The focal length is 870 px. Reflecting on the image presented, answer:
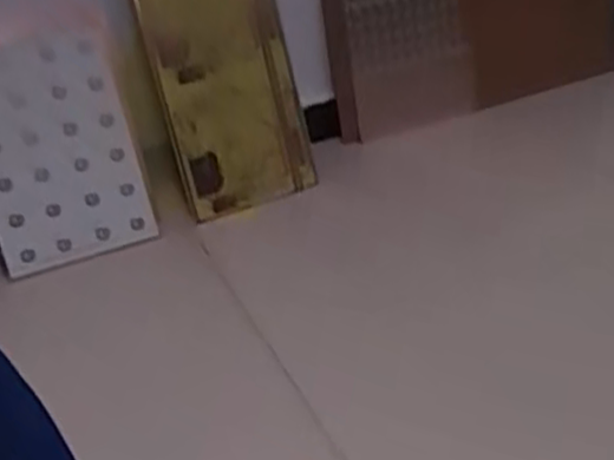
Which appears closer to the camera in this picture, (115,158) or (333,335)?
(333,335)

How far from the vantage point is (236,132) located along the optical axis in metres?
1.675

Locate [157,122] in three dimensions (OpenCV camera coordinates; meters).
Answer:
(-0.278, -0.201, 1.635)

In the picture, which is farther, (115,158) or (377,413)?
(115,158)

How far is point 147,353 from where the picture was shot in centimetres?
148.3

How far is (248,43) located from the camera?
1618 millimetres

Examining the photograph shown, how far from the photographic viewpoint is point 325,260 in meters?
1.687

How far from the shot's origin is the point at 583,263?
1.601 metres

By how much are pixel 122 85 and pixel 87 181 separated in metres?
0.187

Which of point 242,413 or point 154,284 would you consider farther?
point 154,284

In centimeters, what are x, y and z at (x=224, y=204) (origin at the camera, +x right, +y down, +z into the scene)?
(-15.8, -4.9, 167.7)

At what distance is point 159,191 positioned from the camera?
5.419 ft

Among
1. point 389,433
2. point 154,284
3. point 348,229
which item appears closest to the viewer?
point 389,433

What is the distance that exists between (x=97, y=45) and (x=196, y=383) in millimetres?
638

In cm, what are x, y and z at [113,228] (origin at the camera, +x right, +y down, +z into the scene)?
(-35.1, -0.3, 159.9)

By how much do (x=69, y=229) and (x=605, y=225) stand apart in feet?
3.165

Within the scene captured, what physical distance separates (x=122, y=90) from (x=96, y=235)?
268mm

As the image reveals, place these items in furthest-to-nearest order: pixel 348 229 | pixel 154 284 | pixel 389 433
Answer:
1. pixel 348 229
2. pixel 154 284
3. pixel 389 433

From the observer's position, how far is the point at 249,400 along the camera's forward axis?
139.3 cm

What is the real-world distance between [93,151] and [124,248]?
18.3 centimetres

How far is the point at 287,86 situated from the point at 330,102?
146mm

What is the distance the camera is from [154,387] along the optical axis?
4.811ft

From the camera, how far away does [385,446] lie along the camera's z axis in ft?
4.511
